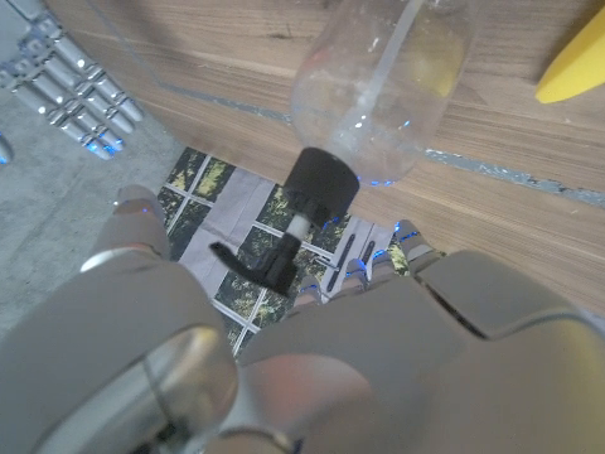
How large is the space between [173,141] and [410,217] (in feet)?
2.451

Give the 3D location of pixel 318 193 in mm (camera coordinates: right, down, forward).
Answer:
(7, -12, 113)

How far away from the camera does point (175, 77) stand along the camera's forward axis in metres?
0.529

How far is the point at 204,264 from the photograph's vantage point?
717 mm

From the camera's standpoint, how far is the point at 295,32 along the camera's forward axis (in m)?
0.283

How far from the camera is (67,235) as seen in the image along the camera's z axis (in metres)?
0.755

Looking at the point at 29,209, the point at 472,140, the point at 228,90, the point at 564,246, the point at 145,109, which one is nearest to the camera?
the point at 472,140

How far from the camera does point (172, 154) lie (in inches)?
35.59

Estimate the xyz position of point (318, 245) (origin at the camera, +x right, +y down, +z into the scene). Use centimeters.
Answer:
(3.6, 3.7, 61.9)

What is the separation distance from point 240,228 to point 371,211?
0.341 metres

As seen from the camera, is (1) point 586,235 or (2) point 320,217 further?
(1) point 586,235

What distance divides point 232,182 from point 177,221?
19.0cm

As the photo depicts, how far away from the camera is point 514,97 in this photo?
211 mm

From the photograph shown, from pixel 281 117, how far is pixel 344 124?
35.1 centimetres

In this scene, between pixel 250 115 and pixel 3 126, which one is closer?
pixel 250 115

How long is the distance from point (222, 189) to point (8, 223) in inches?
17.59

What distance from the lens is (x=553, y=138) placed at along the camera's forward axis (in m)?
0.217

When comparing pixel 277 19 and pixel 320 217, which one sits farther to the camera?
pixel 277 19

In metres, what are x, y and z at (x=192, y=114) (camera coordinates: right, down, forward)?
(-0.237, -0.225, 0.637)

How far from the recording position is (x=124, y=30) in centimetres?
48.9

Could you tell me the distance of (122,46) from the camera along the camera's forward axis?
1.783ft

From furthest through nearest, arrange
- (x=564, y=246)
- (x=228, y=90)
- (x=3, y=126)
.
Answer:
(x=3, y=126), (x=228, y=90), (x=564, y=246)

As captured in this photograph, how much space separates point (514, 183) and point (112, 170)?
89.0 centimetres
